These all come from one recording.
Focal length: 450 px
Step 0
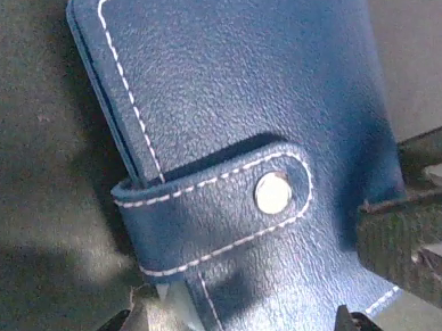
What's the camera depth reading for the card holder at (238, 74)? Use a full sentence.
From the viewpoint of this photo, the card holder at (238, 74) is 96 mm away.
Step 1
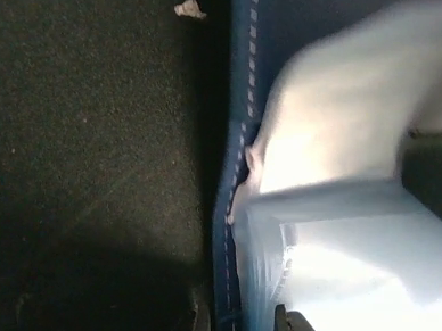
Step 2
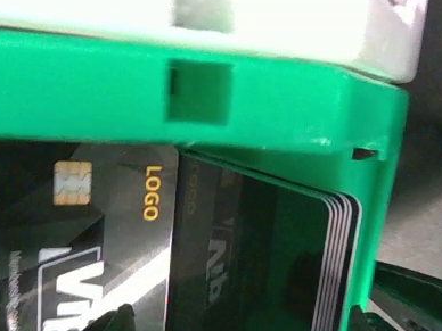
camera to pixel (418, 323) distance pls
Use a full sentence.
The distance between the lens and pixel (418, 323) is 100 mm.
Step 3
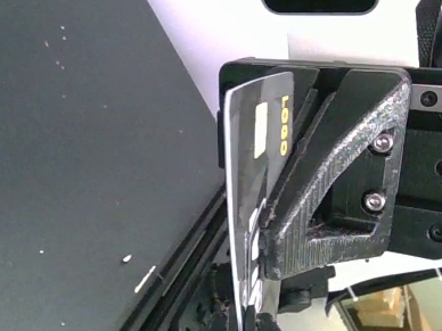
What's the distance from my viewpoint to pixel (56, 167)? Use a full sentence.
Pixel (56, 167) appears at a camera distance of 414 mm.
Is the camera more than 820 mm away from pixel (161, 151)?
no
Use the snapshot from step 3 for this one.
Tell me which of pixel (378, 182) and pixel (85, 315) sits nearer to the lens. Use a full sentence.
When pixel (378, 182) and pixel (85, 315) are compared by distance to the camera, the closer is pixel (378, 182).
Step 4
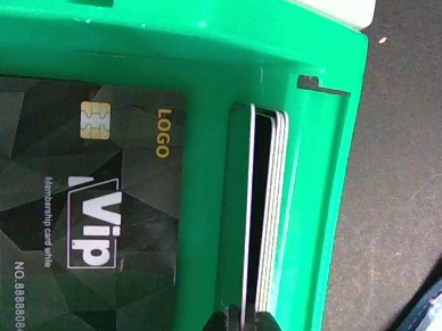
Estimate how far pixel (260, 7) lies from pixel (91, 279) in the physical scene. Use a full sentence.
From pixel (91, 279) to pixel (260, 7) it is 99 mm.
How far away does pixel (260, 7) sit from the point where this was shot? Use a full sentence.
Pixel (260, 7) is at a depth of 72 mm.
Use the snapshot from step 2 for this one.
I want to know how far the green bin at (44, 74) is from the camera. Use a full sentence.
Relative to the camera, the green bin at (44, 74) sits at a depth of 47 mm.
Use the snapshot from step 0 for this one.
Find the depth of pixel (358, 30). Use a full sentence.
Along the camera's viewing axis, pixel (358, 30) is 112 mm out.
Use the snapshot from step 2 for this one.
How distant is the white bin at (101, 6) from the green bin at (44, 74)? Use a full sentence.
The green bin at (44, 74) and the white bin at (101, 6) sit about 9 mm from each other.
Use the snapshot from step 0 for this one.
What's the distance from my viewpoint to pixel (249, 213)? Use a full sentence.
The distance between the lens and pixel (249, 213) is 98 mm.
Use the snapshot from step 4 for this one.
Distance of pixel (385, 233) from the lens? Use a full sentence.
Pixel (385, 233) has a depth from the camera of 156 mm.
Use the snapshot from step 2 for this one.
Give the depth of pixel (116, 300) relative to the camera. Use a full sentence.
Pixel (116, 300) appears at a camera distance of 123 mm.
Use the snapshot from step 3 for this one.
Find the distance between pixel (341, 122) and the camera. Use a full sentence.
The z-distance from the camera to pixel (341, 122) is 126 mm.
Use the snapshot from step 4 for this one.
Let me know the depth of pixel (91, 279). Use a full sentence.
Relative to the camera, pixel (91, 279) sits at a depth of 136 mm.
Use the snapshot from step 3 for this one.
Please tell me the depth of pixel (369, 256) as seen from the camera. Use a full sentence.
Judging by eye, pixel (369, 256) is 146 mm from the camera.
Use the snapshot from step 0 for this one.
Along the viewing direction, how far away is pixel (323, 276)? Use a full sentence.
The distance between the camera and pixel (323, 276) comes out to 113 mm.
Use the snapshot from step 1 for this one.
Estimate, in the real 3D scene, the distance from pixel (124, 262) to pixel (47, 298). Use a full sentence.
A straight line from pixel (124, 262) to pixel (47, 298) would be 16 mm long.
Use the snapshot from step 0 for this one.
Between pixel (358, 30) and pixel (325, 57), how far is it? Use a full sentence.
distance from pixel (325, 57) to pixel (358, 30) is roughly 14 mm
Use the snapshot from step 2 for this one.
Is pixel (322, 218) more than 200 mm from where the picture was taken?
no
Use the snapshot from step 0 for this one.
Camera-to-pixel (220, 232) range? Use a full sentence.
The z-distance from the camera to pixel (220, 232) is 95 mm.
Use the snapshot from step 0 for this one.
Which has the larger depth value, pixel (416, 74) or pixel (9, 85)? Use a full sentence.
Comparing pixel (416, 74) with pixel (9, 85), the object at greater depth is pixel (416, 74).
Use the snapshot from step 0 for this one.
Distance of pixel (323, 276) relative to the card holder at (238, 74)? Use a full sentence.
The distance separating the card holder at (238, 74) and pixel (323, 276) is roughly 56 mm.
